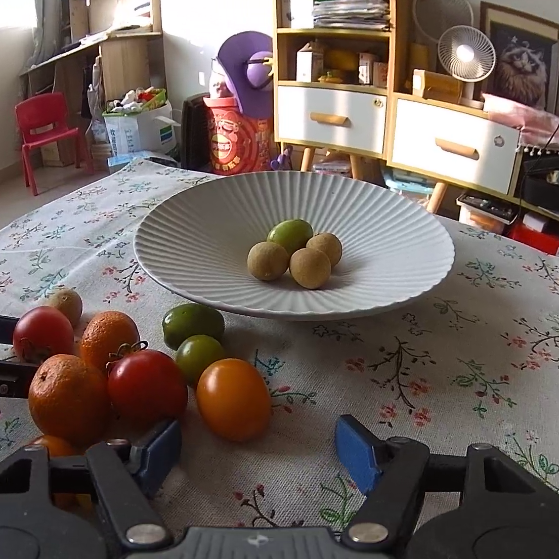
If the image is turned a quarter turn counterclockwise, does the orange-yellow tomato at [234, 400] end up higher or lower than the small red tomato at [148, 385]?
Answer: Higher.
Sweeping a sheet leftward across the whole view, which ends up covered first: the green fruit at [290, 235] or the small red tomato at [148, 385]?
Answer: The green fruit.
When painting this scene from back to front, would the green fruit at [290, 235] be painted after the orange-yellow tomato at [234, 400]?
Answer: No.
Towing the green fruit at [290, 235] and the orange-yellow tomato at [234, 400] away from the lens together, is the orange-yellow tomato at [234, 400] the trailing one?
Answer: Yes.
